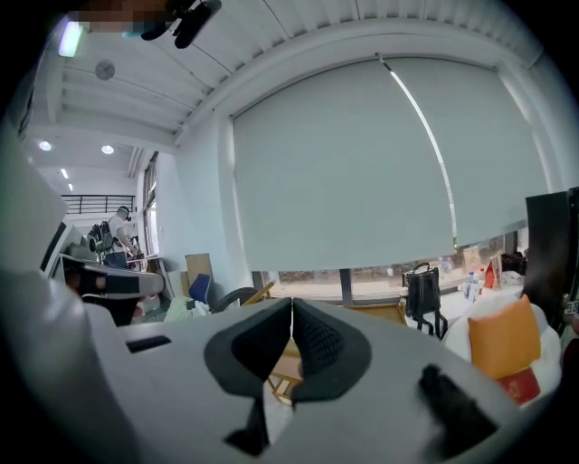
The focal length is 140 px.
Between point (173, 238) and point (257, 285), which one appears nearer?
point (257, 285)

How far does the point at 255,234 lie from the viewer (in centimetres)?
127.0

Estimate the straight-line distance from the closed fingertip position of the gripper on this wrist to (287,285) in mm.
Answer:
1492

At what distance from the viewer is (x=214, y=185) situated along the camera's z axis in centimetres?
119.9

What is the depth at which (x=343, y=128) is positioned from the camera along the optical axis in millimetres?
870

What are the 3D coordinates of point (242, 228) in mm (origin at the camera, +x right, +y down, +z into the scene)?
(-503, -25, 1335)

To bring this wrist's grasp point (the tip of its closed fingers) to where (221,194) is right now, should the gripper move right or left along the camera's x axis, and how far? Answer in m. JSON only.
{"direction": "left", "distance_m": 0.670}

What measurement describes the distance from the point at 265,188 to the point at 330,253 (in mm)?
784

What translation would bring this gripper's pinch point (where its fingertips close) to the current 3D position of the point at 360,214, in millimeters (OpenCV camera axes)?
(473, -170, 775)

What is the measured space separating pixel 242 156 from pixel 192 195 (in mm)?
778

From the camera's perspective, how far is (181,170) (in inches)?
61.31

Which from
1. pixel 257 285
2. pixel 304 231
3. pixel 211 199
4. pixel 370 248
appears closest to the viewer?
pixel 370 248

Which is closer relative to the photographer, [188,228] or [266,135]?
[266,135]

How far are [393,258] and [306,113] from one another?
1350 mm

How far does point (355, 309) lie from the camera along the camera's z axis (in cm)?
56.8

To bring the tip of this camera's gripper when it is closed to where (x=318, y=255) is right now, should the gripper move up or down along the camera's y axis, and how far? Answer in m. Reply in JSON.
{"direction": "down", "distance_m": 0.129}

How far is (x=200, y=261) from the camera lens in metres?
1.394

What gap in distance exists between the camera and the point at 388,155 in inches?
30.07

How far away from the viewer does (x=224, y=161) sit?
1249 mm

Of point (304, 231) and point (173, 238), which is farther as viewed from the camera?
point (173, 238)

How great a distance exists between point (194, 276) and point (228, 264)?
0.786 metres

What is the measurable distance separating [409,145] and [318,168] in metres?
0.694

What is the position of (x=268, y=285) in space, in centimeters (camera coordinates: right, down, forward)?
(-14.1, 31.4, 74.9)

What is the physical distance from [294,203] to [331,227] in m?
0.347

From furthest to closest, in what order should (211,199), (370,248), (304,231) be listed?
(211,199) → (304,231) → (370,248)

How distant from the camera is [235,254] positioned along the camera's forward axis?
1.252 metres

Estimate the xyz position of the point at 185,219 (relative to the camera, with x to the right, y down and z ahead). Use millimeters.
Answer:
(-1392, -150, 1516)
